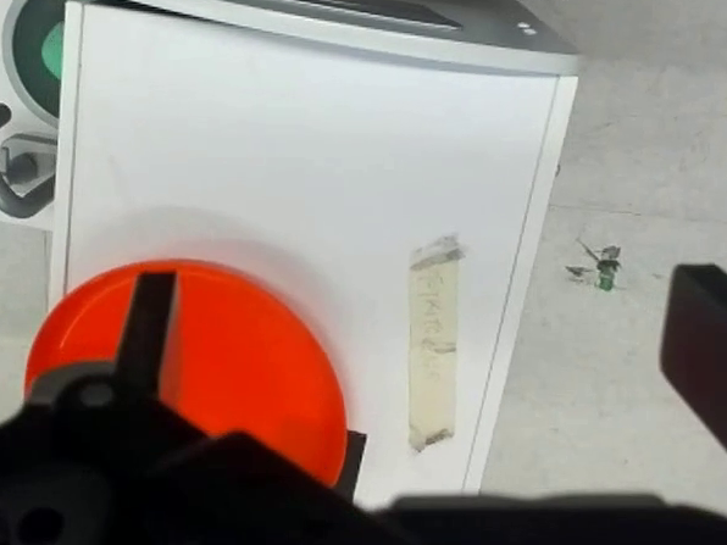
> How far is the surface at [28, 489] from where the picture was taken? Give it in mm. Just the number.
108
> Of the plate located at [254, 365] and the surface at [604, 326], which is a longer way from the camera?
surface at [604, 326]
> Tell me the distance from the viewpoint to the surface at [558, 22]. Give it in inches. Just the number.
49.0
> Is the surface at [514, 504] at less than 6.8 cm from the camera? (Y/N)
N
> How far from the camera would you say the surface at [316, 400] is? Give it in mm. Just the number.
496
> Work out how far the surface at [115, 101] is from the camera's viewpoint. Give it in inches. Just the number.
17.9
